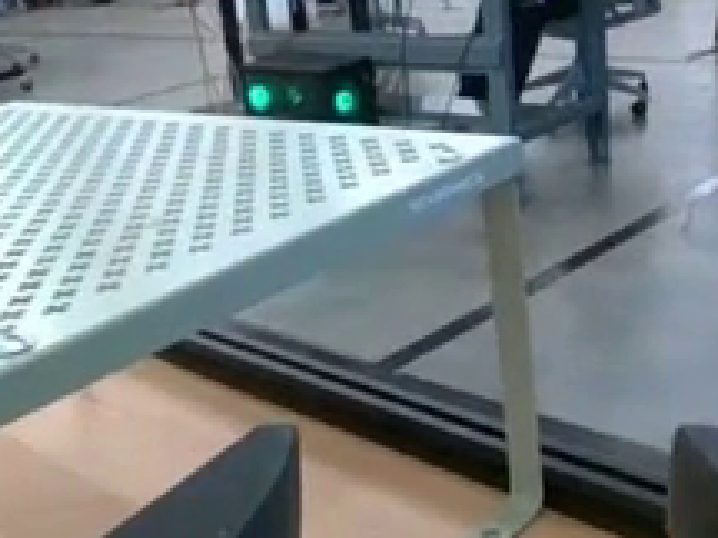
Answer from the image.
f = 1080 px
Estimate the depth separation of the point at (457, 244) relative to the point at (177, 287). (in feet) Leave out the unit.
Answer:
9.4
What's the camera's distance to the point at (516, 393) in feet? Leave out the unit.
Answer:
1.4
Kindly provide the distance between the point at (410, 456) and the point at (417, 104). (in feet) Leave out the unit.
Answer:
10.9
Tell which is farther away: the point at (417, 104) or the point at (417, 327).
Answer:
point at (417, 104)
